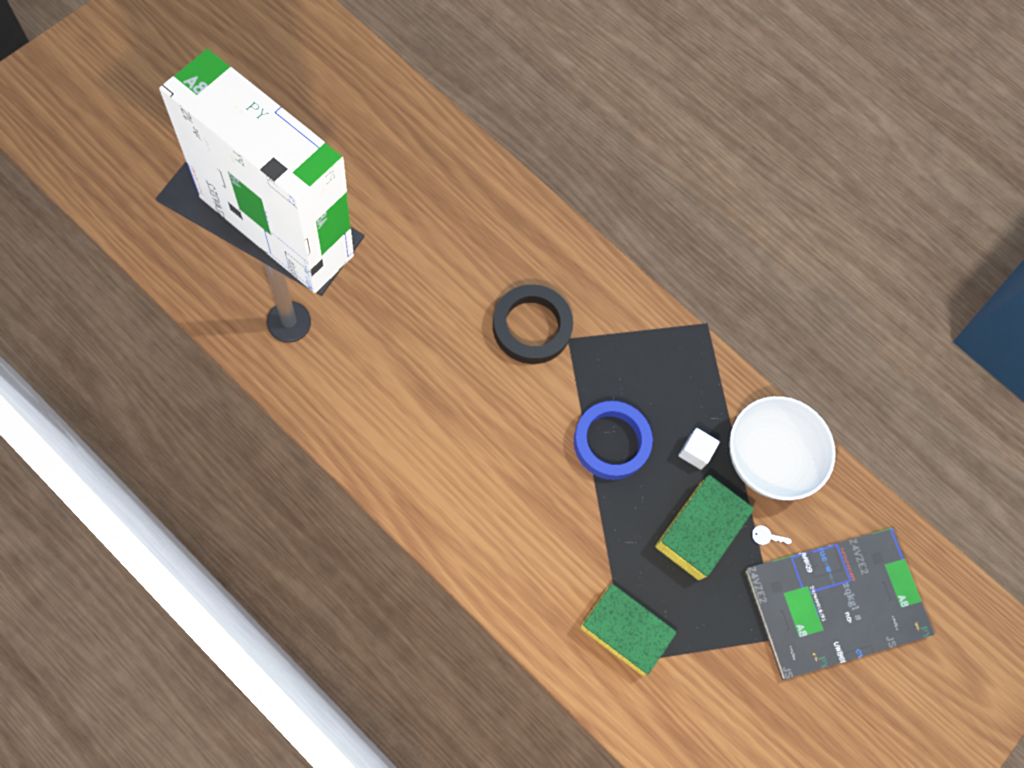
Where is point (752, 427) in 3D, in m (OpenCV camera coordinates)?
(0.333, 0.060, 1.436)

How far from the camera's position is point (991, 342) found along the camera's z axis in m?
2.356

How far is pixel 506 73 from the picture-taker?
258.7cm

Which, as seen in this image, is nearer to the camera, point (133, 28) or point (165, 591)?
point (165, 591)

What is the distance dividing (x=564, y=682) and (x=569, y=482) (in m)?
0.260

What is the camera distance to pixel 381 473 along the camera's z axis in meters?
1.379

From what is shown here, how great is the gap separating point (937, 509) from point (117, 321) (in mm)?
1859

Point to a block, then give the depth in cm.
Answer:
[698,448], 139.4 cm

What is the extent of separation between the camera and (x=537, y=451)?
1410mm

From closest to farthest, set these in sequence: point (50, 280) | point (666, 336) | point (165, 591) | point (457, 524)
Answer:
point (165, 591) < point (457, 524) < point (666, 336) < point (50, 280)

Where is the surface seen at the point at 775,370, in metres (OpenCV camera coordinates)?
(0.606, -0.031, 2.388)

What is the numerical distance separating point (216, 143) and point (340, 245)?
0.576 ft

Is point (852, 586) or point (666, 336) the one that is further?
point (666, 336)

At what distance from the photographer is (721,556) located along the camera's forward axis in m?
1.344

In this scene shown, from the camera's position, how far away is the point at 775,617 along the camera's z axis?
135.1 cm

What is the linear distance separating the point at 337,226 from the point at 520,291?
0.450 meters

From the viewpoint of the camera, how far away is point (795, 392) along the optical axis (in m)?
2.374

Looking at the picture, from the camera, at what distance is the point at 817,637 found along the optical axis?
134.8 cm
